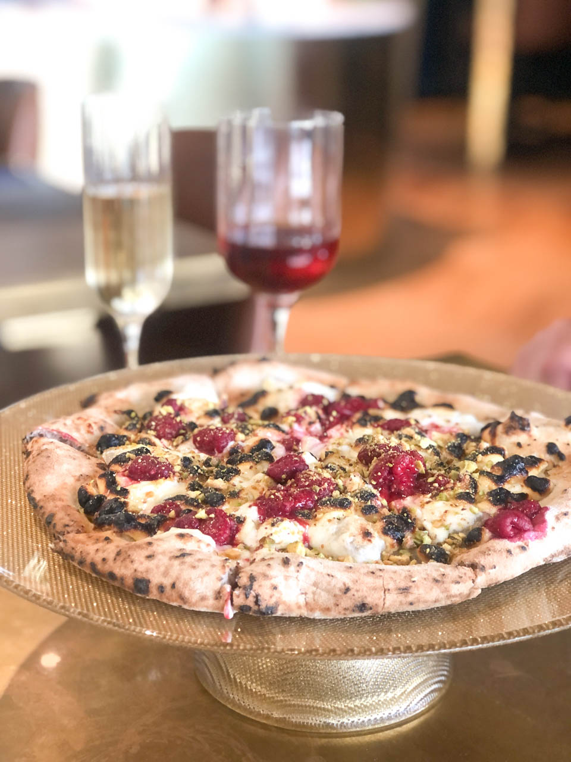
Prompt: What is the Euclidean distance between the raspberry at x=396, y=473 and the sparkling wine at x=128, y=244? Round it. Tell me briefly.
Response: About 30 cm, straight-line.

Prompt: Depth-wise, which is further back, the wine glass at x=126, y=209 or the raspberry at x=396, y=473? Tell me briefly.
Response: Farther: the wine glass

Prompt: What's the biggest dimension of the red wine at x=280, y=259? Round it. Tell me briefly.
Response: Around 7 cm long.

Prompt: Teleop here, how wide is the wine glass at x=126, y=209 so I can set the jaws? Round it. Tell me briefly.
Response: About 6 cm across.

Prompt: Planning a pinch grasp on the sparkling wine at x=128, y=244: how wide is it? Round it. Tell me briefly.
Response: 6 cm

Prompt: Does a 4 cm opening suffice to grasp the raspberry at x=396, y=473 across its width?
Response: yes

Prompt: The sparkling wine at x=128, y=244 — real length? Round it. Tell me briefly.
Response: 9 cm end to end.

